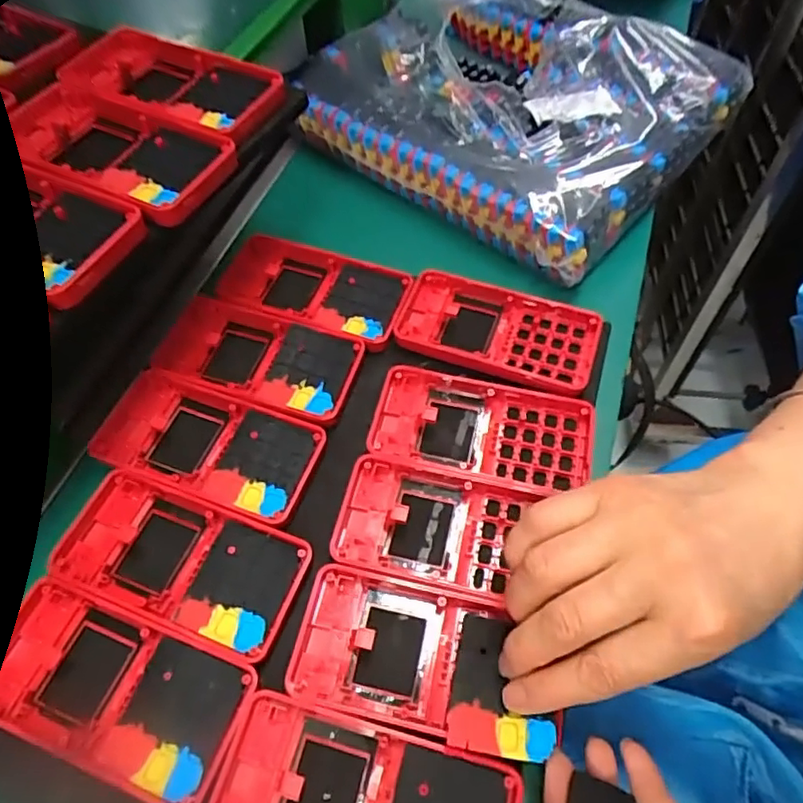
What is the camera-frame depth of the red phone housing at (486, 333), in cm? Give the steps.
Edges: (401, 306), (596, 358)
True size across the view ≈ 12.8 cm
Size in pixels = sqrt((596 - 401)^2 + (358 - 306)^2) = 202 px
Focal length ≈ 600 px
Depth = focal length * true size / size in pixels = 600 * 12.8 / 202 = 38.0 cm
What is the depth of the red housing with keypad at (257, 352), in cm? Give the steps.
Edges: (174, 325), (350, 386)
True size across the view ≈ 11.6 cm
Size in pixels = sqrt((350 - 174)^2 + (386 - 325)^2) = 186 px
Depth = focal length * true size / size in pixels = 600 * 11.6 / 186 = 37.4 cm
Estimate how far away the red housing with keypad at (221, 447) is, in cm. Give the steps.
Edges: (112, 409), (306, 480)
True size across the view ≈ 11.7 cm
Size in pixels = sqrt((306 - 112)^2 + (480 - 409)^2) = 207 px
Depth = focal length * true size / size in pixels = 600 * 11.7 / 207 = 33.9 cm
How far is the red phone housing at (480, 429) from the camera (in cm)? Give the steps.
Edges: (374, 412), (593, 456)
True size across the view ≈ 12.7 cm
Size in pixels = sqrt((593 - 374)^2 + (456 - 412)^2) = 223 px
Depth = focal length * true size / size in pixels = 600 * 12.7 / 223 = 34.2 cm
